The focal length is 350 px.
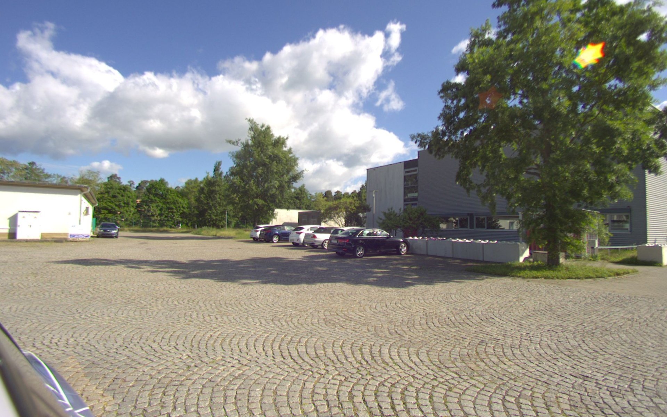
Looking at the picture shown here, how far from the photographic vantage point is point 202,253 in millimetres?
21023

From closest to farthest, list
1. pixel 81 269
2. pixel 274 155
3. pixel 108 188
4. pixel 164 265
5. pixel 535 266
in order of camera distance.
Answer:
pixel 81 269
pixel 535 266
pixel 164 265
pixel 274 155
pixel 108 188

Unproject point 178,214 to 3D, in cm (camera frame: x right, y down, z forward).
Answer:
(-3311, 147, 7658)

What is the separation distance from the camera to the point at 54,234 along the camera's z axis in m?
26.3

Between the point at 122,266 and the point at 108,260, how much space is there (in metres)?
2.90

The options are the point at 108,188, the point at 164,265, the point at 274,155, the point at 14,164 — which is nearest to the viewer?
the point at 164,265

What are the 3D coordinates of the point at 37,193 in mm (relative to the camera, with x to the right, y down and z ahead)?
(-21793, -1044, 25945)

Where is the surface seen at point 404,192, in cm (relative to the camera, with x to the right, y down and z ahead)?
(773, -146, 3540)

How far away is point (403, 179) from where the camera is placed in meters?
35.5

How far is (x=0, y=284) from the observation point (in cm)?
881

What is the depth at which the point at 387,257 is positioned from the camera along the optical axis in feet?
59.1

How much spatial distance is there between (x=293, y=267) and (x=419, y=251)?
7809mm

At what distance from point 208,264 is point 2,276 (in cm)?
682

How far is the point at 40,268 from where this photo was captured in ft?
40.6

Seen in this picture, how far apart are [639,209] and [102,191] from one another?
8095 cm

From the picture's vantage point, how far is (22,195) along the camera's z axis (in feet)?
83.6

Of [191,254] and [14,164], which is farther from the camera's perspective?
[14,164]

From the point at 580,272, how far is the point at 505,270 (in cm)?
209

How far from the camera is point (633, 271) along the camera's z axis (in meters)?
11.3

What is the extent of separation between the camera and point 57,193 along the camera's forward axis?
26579 mm

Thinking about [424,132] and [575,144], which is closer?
[575,144]

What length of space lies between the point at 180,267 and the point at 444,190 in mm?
23696

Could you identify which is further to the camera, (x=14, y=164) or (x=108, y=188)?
(x=108, y=188)
